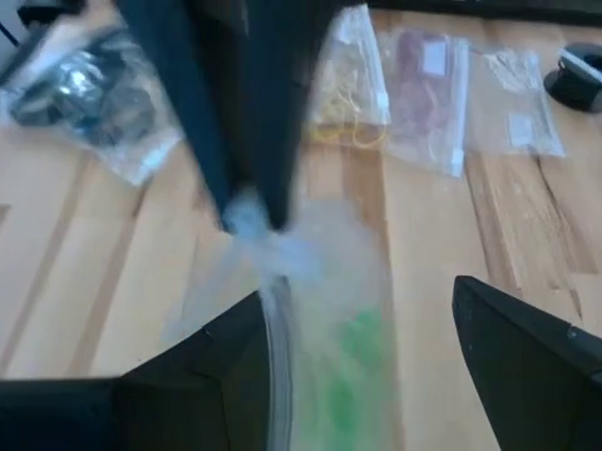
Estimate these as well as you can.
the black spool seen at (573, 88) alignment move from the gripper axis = 22 centimeters right and 4 centimeters up
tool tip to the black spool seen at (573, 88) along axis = 32 centimeters
